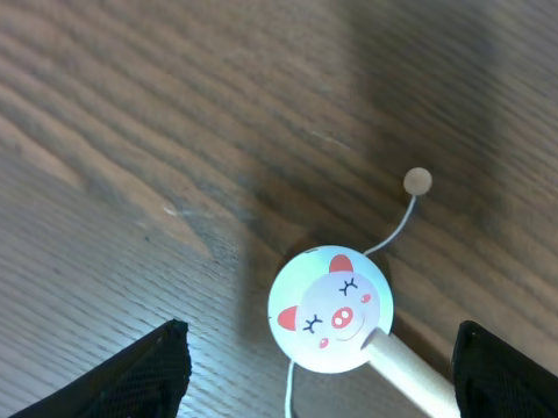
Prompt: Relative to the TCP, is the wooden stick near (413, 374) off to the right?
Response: yes

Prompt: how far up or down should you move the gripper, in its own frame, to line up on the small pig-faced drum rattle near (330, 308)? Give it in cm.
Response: 2.8cm down

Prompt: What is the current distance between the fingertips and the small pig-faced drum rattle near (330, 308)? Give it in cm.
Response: 5.5cm

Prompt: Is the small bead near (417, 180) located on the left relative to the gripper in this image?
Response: no

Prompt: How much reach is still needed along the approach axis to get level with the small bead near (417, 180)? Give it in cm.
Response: 8.5cm

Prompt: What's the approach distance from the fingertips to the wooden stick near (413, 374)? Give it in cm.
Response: 3.6cm

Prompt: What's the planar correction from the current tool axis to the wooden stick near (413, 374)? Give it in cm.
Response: 4.0cm right, 5.4cm down

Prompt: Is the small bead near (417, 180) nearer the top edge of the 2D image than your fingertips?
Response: yes

